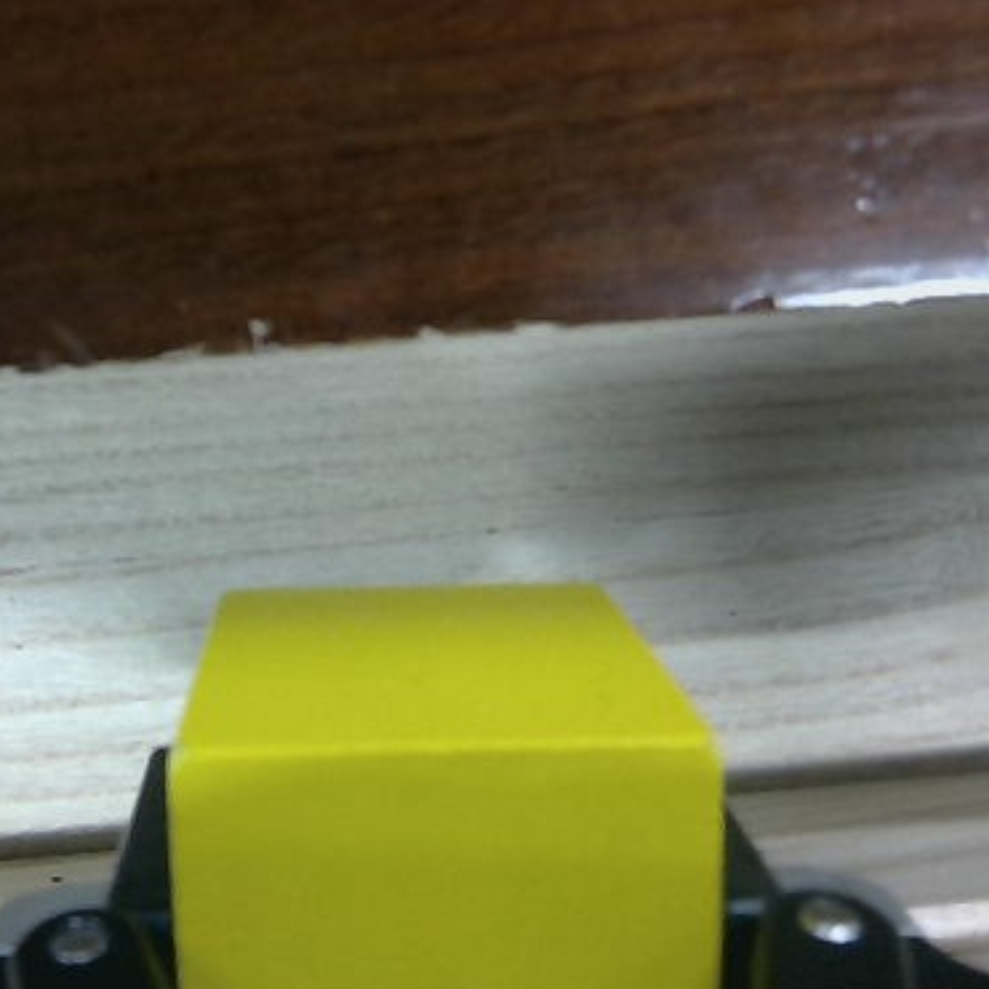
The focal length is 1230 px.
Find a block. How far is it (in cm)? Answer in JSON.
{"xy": [446, 793], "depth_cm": 12.3}
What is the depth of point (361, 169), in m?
0.129
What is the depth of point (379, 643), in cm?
14.9
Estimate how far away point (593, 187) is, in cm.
12.9
